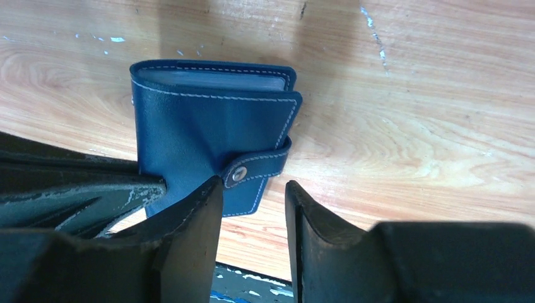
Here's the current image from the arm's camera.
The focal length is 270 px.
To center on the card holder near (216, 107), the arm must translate left.
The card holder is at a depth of 4.6 inches.
